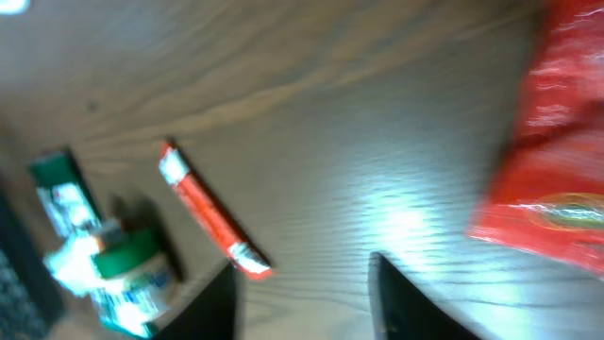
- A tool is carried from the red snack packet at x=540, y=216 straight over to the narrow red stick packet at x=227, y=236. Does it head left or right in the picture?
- Left
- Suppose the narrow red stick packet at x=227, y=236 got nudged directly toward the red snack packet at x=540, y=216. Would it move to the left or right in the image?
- Right
